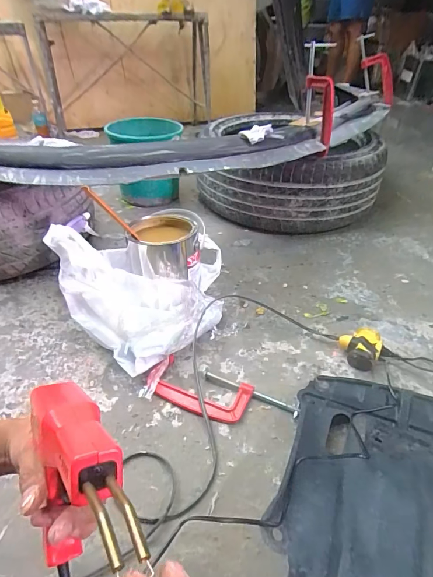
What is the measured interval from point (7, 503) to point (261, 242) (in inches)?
35.79

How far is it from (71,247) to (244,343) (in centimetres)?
41.9

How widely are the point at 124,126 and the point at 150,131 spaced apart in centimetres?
10.1

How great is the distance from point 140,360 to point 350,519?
0.432 meters

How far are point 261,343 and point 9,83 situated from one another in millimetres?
1926

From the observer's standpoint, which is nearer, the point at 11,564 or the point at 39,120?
the point at 11,564

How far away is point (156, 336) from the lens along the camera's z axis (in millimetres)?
725

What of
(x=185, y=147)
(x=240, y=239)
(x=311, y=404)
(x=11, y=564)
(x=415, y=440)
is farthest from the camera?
(x=240, y=239)

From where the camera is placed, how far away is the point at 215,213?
49.82 inches

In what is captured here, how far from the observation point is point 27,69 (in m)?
1.754

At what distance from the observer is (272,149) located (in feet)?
3.132

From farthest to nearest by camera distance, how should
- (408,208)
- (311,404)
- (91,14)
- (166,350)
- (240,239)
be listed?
1. (91,14)
2. (408,208)
3. (240,239)
4. (166,350)
5. (311,404)

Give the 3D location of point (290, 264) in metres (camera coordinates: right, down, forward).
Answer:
(0.222, -0.072, 1.072)

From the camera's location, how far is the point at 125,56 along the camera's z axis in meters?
1.873

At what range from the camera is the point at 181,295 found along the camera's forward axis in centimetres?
78.0

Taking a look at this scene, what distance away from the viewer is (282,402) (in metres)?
0.683

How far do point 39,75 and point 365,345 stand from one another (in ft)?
6.401

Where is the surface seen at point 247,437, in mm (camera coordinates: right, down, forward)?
(54, 265, 637)

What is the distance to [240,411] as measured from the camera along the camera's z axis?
668 mm

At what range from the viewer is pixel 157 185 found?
1286mm

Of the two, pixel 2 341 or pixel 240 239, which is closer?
pixel 2 341

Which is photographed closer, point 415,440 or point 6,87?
point 415,440

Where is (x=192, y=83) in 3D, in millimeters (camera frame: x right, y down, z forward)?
(-143, -1243, 2168)
